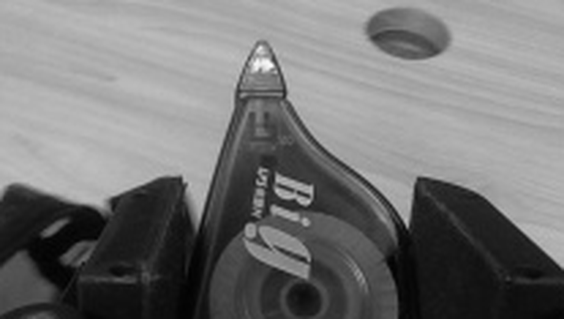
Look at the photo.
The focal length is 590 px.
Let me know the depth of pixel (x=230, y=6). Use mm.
377 millimetres
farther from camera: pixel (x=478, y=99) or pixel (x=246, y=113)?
pixel (x=478, y=99)
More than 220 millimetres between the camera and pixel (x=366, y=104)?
yes
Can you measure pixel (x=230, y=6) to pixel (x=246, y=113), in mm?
293 millimetres
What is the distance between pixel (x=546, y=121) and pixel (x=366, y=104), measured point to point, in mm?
94 millimetres
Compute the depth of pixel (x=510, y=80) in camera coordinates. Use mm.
343 millimetres
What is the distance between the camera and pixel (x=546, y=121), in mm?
323 millimetres
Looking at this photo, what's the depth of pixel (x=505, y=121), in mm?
321 millimetres
